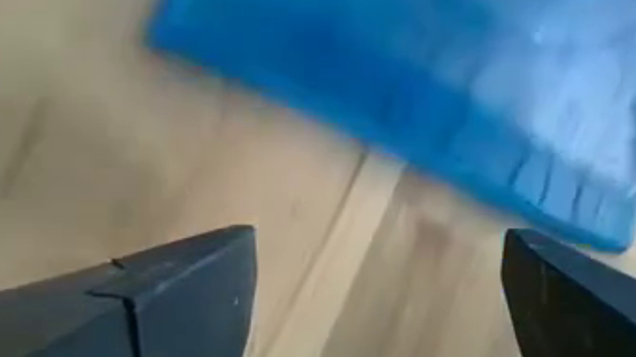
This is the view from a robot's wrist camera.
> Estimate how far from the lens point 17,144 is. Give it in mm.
100
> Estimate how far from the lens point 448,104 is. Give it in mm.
144
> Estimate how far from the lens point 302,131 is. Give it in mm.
126
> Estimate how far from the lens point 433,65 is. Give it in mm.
142
